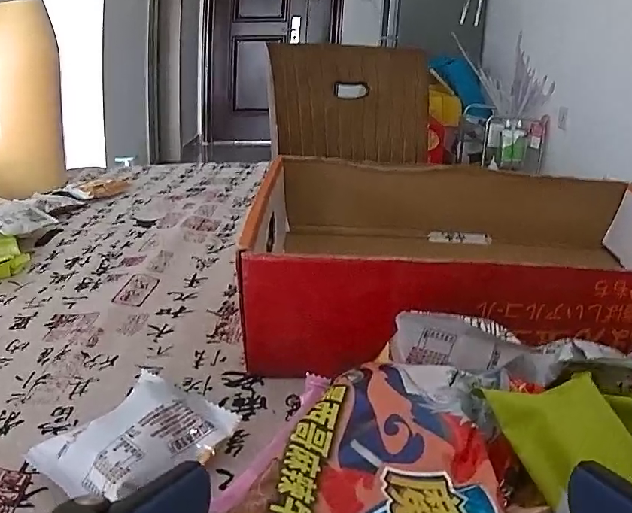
Does the surface at (183, 107) lie farther from the camera than the surface at (76, 320)? Reply YES or NO.
Answer:
YES
is the surface at (95, 298) closer than 500 mm to the camera
Reply YES or NO.
Answer:
YES
Which one is more in the foreground, the surface at (501, 19) or the surface at (255, 94)?
Answer:
surface at (501, 19)
Estimate depth: the surface at (406, 328). (Unit: mm) No need to be exact. Just the number.
Answer:
230
I'm wondering how far the surface at (255, 94) is from the surface at (95, 298). (Unit: mm) No need to be exact. Just the number.
Answer:
4489
So how far away from us is the surface at (129, 199) in this picture in mm? No need to be exact. Just the number.
Answer:
602
